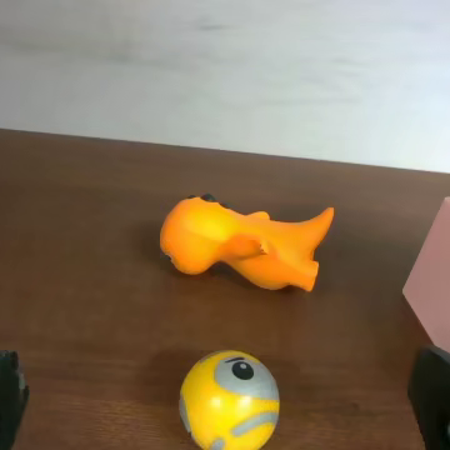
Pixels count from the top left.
Suppose a leash fixed at the camera lets a toy go as far as the small yellow ball toy at 229,389 at most. Could the toy get to the orange toy at 265,248?

no

To make the small yellow ball toy at 229,389 as far from the camera as the orange toy at 265,248, which way would the small yellow ball toy at 229,389 need to move, away from the camera or toward the camera?

away from the camera

